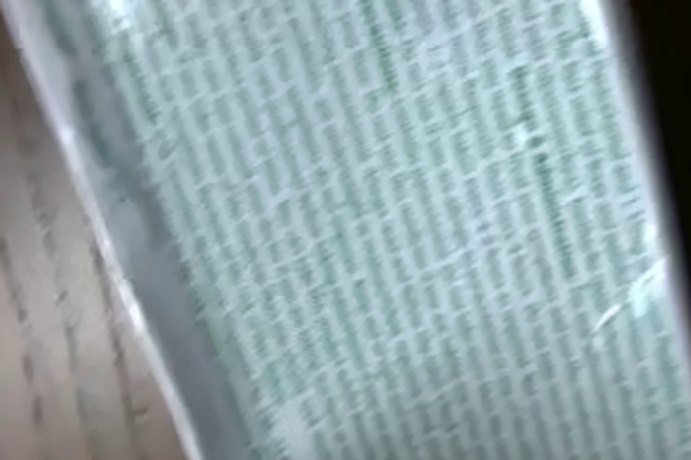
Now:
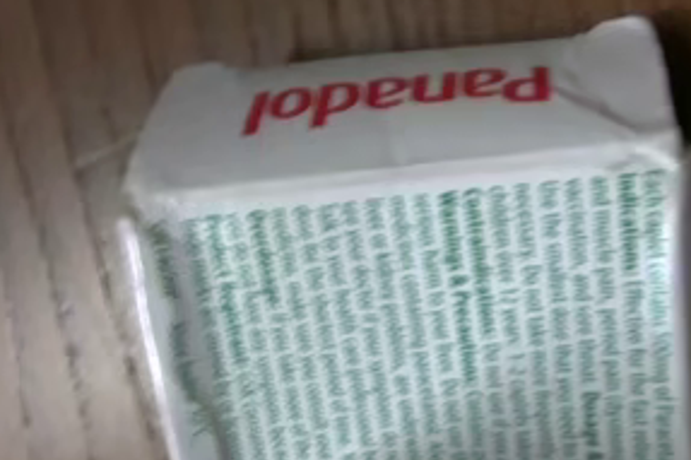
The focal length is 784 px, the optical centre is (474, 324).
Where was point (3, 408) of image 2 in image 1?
out of view
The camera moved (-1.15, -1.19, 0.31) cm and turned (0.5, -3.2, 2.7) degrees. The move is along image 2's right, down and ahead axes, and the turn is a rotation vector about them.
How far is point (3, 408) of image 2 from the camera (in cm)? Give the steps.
Same point in image 1: out of view, so can't triangulate
Estimated depth ≈ 11.3 cm
